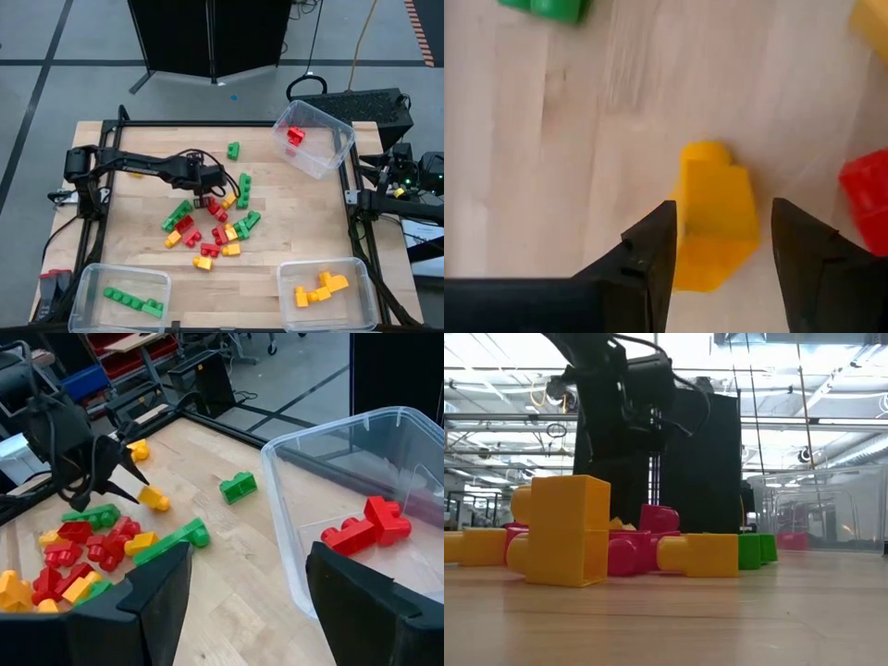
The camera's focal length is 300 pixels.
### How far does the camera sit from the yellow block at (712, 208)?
118 mm

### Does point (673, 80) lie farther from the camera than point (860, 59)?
Yes

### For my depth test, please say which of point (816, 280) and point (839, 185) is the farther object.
Point (839, 185)

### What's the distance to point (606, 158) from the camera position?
190 mm

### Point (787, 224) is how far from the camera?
83 mm

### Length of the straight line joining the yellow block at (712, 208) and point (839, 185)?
68 mm

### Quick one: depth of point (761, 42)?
147 mm

